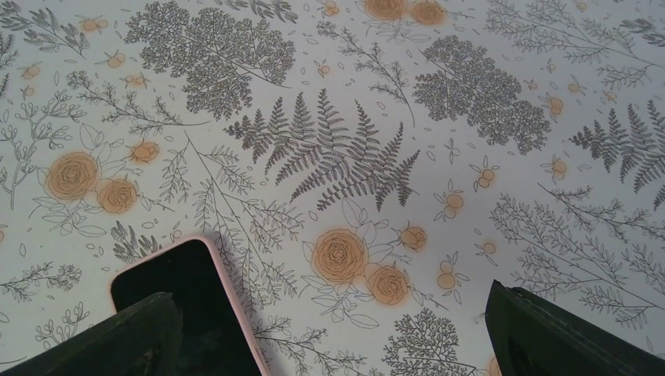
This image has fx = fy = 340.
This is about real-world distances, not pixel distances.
How far is the spot at [472, 146] away from the spot at [508, 281]? Round it. Use a full sentence.
The spot at [472, 146] and the spot at [508, 281] sit about 4in from each other.
At what distance from the camera does the spot at [61, 265] appear? Round it. Use a full sentence.
In this image, the depth of the spot at [61, 265] is roughly 9in.
I need to know which is nearer the camera, the spot at [467, 128] or the spot at [452, 330]. Use a full sentence.
Between the spot at [467, 128] and the spot at [452, 330], the one that comes first in depth is the spot at [452, 330].
Find the distance between the spot at [452, 330] and the spot at [375, 74]. Round it. Use a full sentence.
The distance of the spot at [452, 330] from the spot at [375, 74] is about 8in.
Tell me how far into the scene the spot at [375, 74] sits, measured from the camera. Round it. Tell me briefly.
From the lens, the spot at [375, 74] is about 12in away.
What's the depth to the spot at [64, 255]? Round it. Use a full sentence.
The camera sees the spot at [64, 255] at a depth of 9in.
What depth does the camera see the spot at [508, 281] at? Round it. Use a full sentence.
The camera sees the spot at [508, 281] at a depth of 10in.
Distance of the spot at [472, 146] from the lens? Round it. Use a full sentence.
Relative to the camera, the spot at [472, 146] sits at a depth of 11in.
